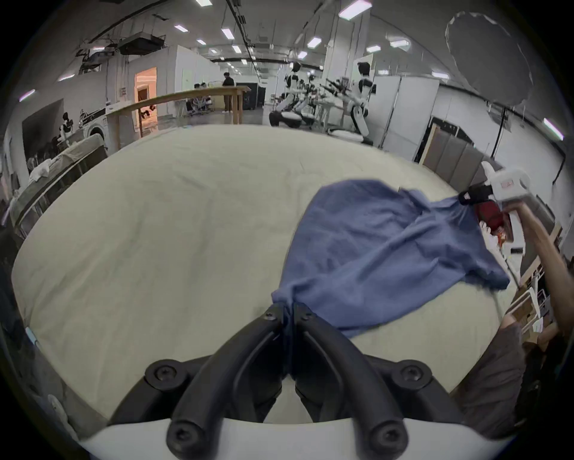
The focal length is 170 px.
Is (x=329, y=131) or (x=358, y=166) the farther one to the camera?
(x=329, y=131)

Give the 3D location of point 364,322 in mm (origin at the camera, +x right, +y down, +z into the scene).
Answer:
(71, 84, 130)

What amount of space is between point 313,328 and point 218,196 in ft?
0.817

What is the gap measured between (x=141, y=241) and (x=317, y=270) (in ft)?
0.735

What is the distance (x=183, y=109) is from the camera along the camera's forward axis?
442.0cm

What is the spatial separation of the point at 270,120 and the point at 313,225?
12.343 ft

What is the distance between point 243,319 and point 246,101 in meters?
8.416

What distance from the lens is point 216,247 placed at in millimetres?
186

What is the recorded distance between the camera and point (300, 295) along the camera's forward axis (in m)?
0.138

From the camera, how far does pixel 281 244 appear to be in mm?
206

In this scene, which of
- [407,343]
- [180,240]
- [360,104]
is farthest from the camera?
[360,104]

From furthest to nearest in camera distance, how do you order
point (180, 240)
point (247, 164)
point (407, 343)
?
point (247, 164), point (180, 240), point (407, 343)

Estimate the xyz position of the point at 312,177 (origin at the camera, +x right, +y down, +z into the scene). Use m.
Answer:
(0.057, -0.121, 0.371)

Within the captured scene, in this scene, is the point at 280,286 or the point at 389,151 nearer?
the point at 280,286

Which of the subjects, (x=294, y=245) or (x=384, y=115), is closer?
(x=294, y=245)

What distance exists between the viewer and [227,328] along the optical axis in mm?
124

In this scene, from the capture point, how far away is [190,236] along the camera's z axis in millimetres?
192

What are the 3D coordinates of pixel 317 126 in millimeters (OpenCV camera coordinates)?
(829, -2828, 4006)

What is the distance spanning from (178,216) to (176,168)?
0.669ft

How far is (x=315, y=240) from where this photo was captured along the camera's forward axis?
0.685ft

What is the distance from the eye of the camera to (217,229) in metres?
0.208

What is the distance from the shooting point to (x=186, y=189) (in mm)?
269

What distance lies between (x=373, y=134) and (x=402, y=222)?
3.914 m
